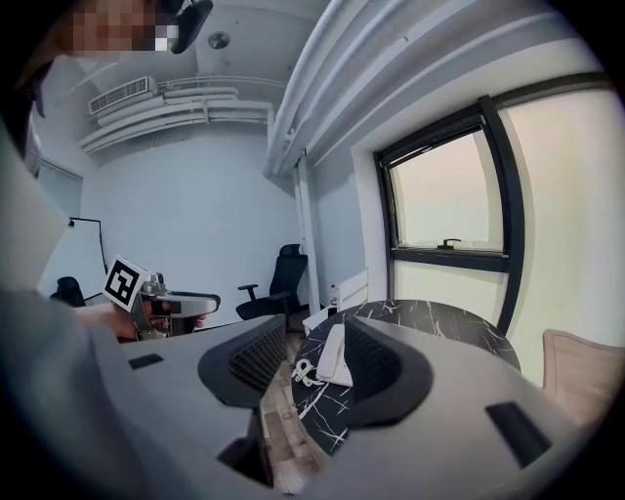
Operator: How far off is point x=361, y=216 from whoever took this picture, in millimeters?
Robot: I'd estimate 1090 mm.
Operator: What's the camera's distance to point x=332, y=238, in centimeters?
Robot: Somewhere near 156.2 cm.
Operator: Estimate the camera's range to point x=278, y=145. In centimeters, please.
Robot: It's roughly 122.0 cm from the lens.
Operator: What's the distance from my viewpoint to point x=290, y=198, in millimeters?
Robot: It's roughly 2023 mm from the lens.
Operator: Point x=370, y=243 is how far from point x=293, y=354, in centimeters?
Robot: Somewhere around 127.9 cm.
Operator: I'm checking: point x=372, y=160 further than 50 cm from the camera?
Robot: Yes
